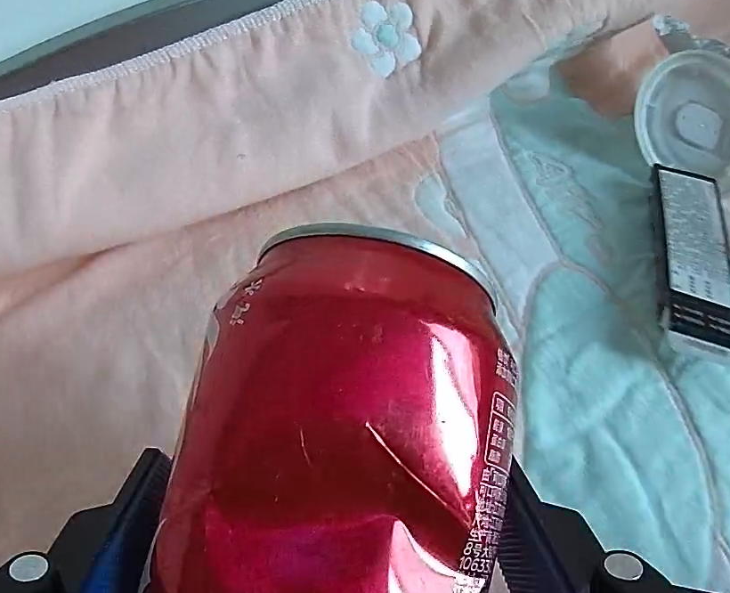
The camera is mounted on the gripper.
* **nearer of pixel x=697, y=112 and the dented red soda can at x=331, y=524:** The dented red soda can at x=331, y=524
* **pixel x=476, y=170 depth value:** 31.6 centimetres
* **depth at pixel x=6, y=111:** 21.1 centimetres
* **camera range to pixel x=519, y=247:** 27.6 centimetres
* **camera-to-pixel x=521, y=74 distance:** 35.9 centimetres
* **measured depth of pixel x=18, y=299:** 25.5 centimetres
